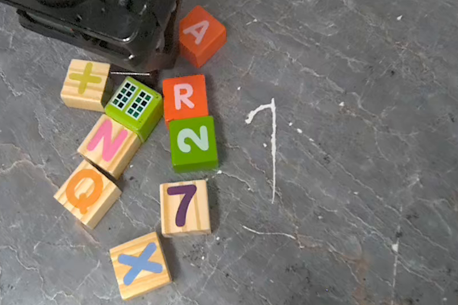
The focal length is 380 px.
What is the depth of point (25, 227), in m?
0.252
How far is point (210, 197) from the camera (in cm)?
24.8
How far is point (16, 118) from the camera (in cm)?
27.7
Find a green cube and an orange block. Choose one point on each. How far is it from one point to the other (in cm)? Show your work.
Green cube: pixel (194, 155), depth ~ 24.1 cm
Orange block: pixel (202, 33), depth ~ 26.7 cm
Gap across the image ~ 8.1 cm
Depth gap = 26.7 - 24.1 = 2.6 cm
Total distance = sqrt(gap across the image**2 + depth gap**2) = sqrt(8.1**2 + 2.6**2) = 8.5 cm
